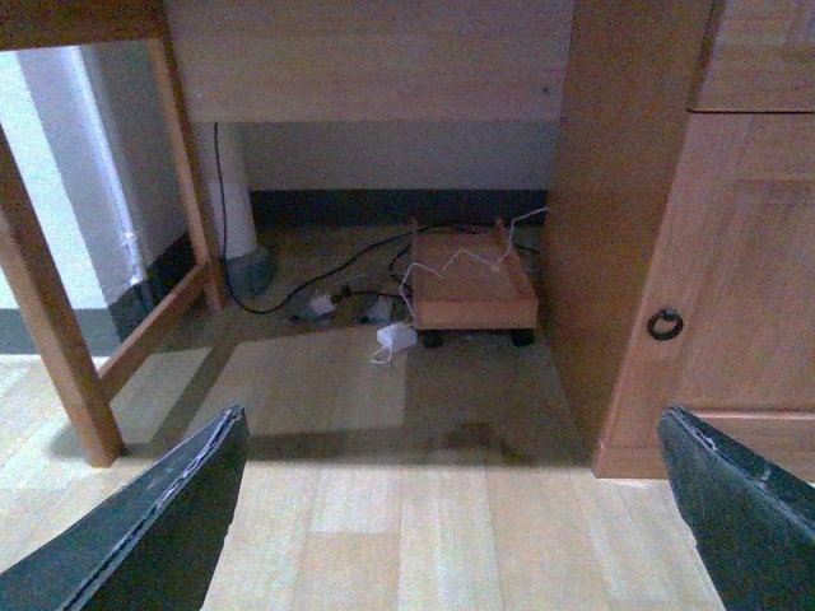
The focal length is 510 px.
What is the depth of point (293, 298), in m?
1.215
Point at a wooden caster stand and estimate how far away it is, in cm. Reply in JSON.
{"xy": [507, 298], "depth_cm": 106.0}
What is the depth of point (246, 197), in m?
1.173
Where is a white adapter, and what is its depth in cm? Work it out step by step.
Location: (397, 336)
Opposite edges: (380, 343), (415, 330)
Span in pixels = sqrt((415 - 380)^2 + (343 - 330)^2) = 37 px
Actual span: about 7.7 cm
Depth = focal length * actual span / span in pixels = 510 * 7.7 / 37 = 106.1 cm
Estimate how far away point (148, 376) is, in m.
0.973
